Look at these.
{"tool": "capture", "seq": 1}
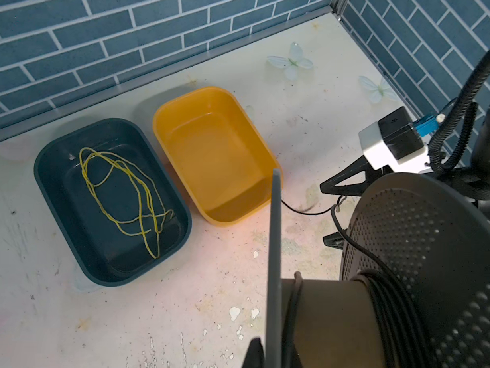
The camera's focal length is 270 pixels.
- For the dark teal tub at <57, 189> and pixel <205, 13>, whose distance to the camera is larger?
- pixel <205, 13>
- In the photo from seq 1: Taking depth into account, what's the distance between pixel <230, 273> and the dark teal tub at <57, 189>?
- ~31.2 cm
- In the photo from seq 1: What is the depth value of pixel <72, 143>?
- ~47.4 cm
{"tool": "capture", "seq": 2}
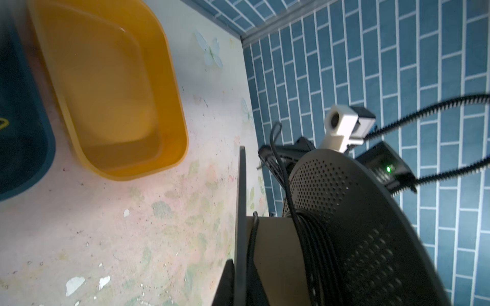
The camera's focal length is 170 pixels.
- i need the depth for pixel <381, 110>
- ~54.4 cm
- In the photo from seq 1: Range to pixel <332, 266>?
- ~50.5 cm
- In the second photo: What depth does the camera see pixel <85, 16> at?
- ~25.0 cm
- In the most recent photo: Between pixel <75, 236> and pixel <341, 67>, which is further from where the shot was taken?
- pixel <341, 67>
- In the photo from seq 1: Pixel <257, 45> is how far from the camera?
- ~67.1 cm
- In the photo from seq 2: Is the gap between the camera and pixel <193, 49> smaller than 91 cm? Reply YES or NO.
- YES
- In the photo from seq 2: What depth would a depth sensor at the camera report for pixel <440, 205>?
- ~52.3 cm
